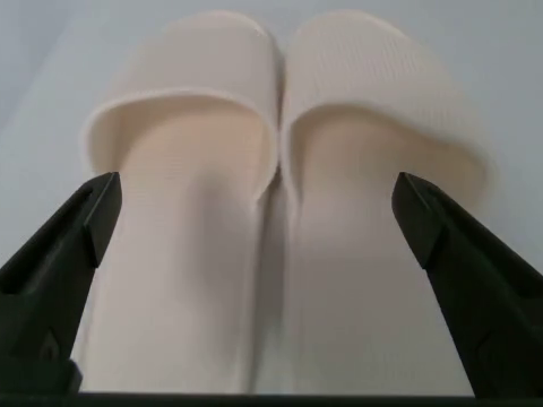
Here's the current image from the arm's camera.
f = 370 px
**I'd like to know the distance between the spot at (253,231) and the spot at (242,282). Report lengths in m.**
Roughly 0.029 m

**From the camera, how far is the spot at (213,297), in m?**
Roughly 0.190 m

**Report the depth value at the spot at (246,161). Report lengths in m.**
Roughly 0.220 m

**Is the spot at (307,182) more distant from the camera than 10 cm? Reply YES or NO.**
YES

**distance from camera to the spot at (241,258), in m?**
Roughly 0.199 m

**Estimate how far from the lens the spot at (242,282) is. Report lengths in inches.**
Roughly 7.6 in

